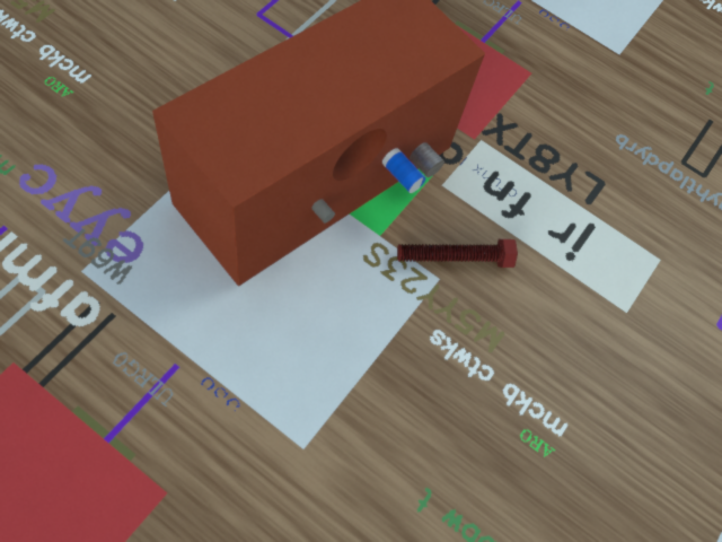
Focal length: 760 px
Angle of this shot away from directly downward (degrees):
27
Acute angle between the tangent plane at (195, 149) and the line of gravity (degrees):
89
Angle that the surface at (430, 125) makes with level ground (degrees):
90
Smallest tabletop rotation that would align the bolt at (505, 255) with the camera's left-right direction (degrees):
3
